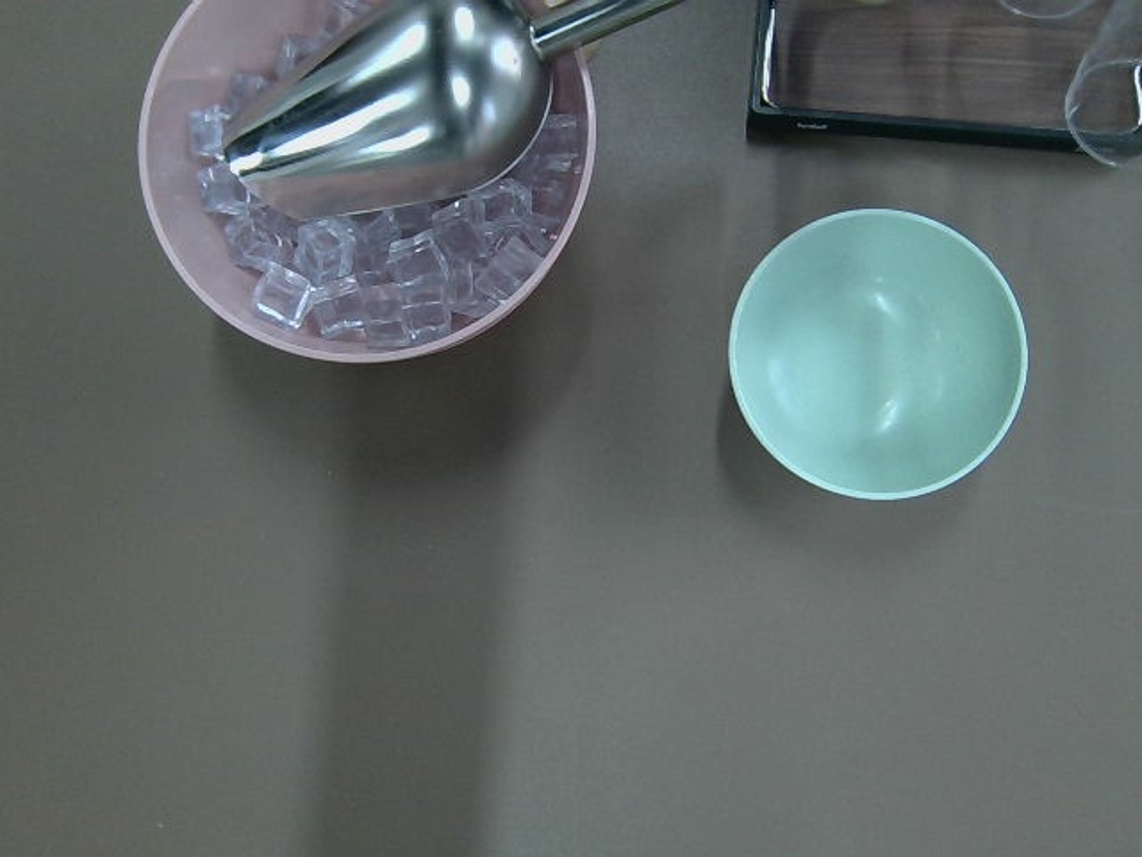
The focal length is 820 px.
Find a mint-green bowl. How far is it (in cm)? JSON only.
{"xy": [878, 338], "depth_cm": 42.9}
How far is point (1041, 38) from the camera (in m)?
0.44
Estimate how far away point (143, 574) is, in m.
0.44
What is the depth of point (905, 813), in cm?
41.6
